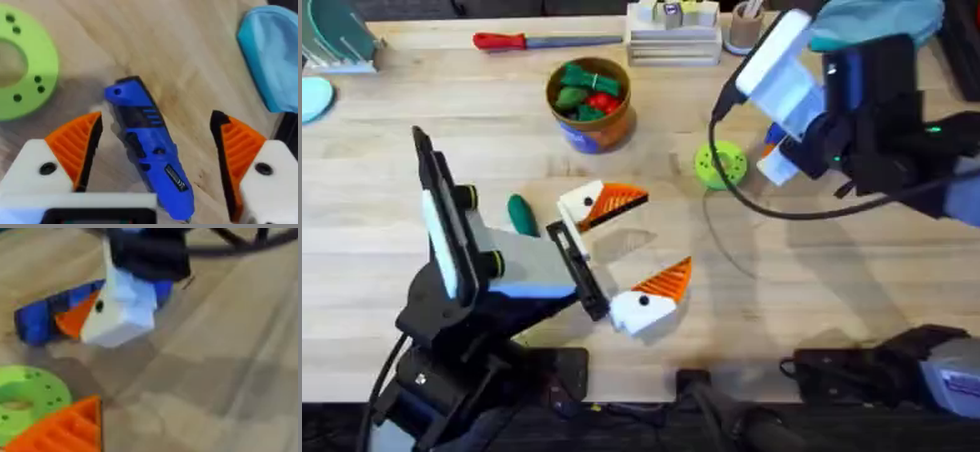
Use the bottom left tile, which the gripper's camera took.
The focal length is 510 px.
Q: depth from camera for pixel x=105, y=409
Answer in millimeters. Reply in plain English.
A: The range from the camera to pixel x=105, y=409 is 436 millimeters.
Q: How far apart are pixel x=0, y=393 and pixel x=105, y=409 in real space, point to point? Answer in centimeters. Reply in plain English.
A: Taking depth into account, pixel x=0, y=393 and pixel x=105, y=409 are 9.0 centimeters apart.
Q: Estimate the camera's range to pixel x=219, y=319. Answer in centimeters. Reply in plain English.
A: The depth of pixel x=219, y=319 is 60.3 centimeters.
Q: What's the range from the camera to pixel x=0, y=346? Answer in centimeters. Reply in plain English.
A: Pixel x=0, y=346 has a depth from the camera of 49.6 centimeters.
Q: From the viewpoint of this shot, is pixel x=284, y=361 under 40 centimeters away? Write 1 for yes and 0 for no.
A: 0
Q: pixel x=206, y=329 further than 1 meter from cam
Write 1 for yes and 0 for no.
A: 0
